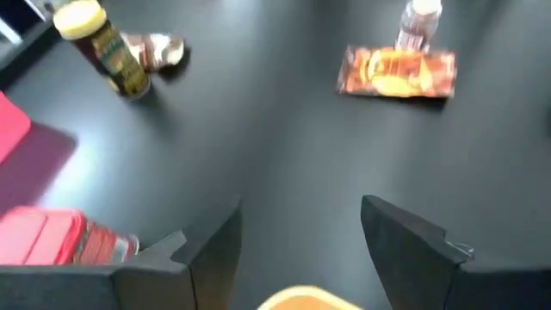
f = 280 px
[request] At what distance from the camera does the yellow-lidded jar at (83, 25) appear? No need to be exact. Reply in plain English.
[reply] From where the picture was taken, the yellow-lidded jar at (83, 25) is about 282 mm away.
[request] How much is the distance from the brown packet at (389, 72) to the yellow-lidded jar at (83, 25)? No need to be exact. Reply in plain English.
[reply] The straight-line distance between the brown packet at (389, 72) and the yellow-lidded jar at (83, 25) is 336 mm.
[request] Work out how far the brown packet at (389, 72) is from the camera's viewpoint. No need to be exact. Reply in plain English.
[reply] The z-distance from the camera to the brown packet at (389, 72) is 327 mm.
